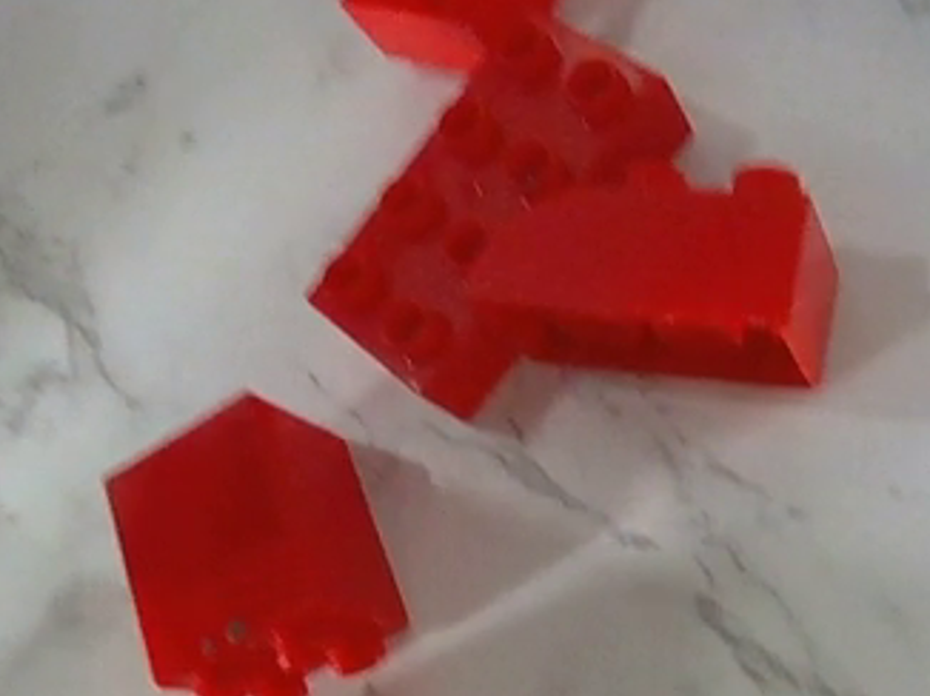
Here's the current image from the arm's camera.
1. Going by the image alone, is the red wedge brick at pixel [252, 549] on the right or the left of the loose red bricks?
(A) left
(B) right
A
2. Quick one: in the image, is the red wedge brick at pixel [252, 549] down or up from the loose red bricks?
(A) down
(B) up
A
